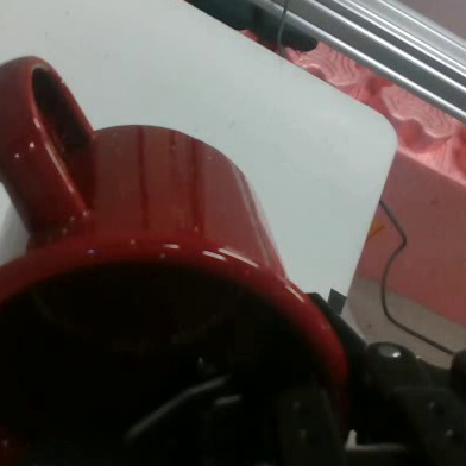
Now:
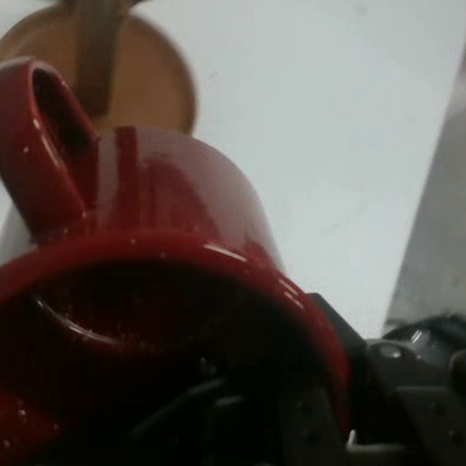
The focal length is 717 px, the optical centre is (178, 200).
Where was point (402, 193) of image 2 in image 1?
out of view
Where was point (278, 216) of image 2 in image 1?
out of view
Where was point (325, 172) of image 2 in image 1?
out of view
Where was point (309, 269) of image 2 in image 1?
out of view
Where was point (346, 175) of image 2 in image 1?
out of view
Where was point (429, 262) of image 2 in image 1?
out of view
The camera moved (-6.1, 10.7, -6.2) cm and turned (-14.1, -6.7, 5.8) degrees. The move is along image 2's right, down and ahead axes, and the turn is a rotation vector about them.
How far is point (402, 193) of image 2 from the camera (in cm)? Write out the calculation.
In image 1: out of view, so can't triangulate
Depth by eye: about 54.2 cm
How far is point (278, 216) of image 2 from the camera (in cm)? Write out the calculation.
In image 1: out of view, so can't triangulate
Depth by eye: about 51.9 cm
